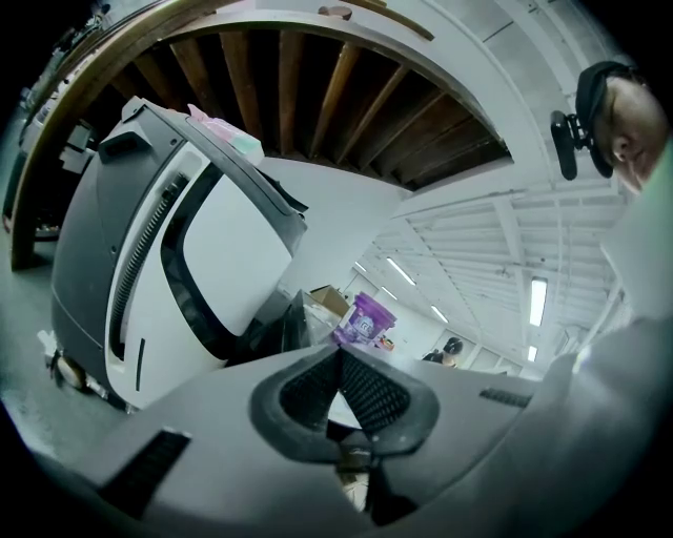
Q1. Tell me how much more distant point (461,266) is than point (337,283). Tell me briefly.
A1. Point (461,266) sits 56cm further back.

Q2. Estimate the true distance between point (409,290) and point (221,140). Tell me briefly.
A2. About 575cm.

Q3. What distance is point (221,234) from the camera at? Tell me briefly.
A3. Approximately 28cm.

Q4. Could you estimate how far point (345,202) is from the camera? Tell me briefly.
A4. Looks like 168cm.

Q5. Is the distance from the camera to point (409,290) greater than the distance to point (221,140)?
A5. yes

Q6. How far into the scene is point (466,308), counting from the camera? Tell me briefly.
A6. Roughly 349cm from the viewpoint.

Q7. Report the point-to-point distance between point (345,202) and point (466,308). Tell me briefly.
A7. Straight line: 423cm.

